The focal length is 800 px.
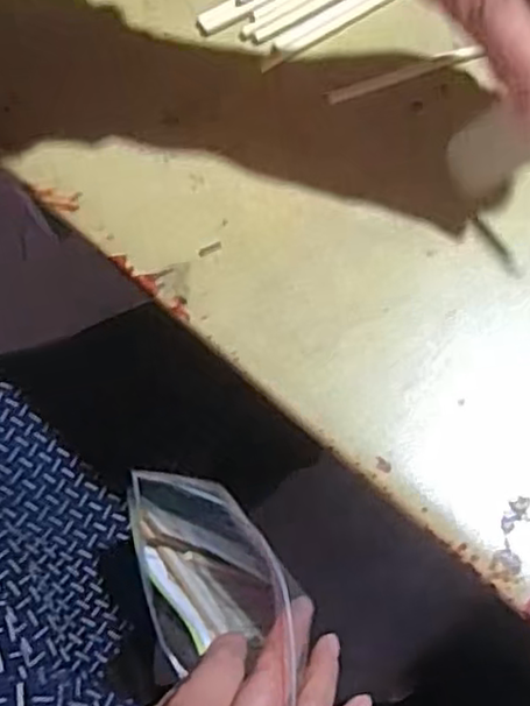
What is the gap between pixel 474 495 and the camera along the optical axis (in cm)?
31.3

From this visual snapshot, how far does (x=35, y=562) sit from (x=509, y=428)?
286 millimetres

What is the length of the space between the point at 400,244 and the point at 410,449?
92 millimetres

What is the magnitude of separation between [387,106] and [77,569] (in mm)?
315

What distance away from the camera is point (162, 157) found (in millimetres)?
374

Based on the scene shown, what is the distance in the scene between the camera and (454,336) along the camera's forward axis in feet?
1.110

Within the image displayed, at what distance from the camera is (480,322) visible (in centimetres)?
34.0

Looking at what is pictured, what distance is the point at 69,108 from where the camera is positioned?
38.2 cm

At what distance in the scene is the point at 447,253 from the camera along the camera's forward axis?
13.79 inches

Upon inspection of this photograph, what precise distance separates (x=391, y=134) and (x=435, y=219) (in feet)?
0.156

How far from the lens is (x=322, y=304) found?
1.130ft

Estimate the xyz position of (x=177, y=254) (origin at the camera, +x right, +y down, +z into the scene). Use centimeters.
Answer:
(-3.7, -4.2, 35.6)

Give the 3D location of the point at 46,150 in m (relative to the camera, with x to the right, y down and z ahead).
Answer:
(-0.097, -0.090, 0.375)

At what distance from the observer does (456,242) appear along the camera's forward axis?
1.154ft

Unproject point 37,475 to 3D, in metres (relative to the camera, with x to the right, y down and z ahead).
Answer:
(-0.140, 0.078, 0.509)

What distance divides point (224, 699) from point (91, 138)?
0.852ft

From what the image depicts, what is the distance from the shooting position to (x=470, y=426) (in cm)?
32.4

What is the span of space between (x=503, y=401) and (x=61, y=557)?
0.289 m
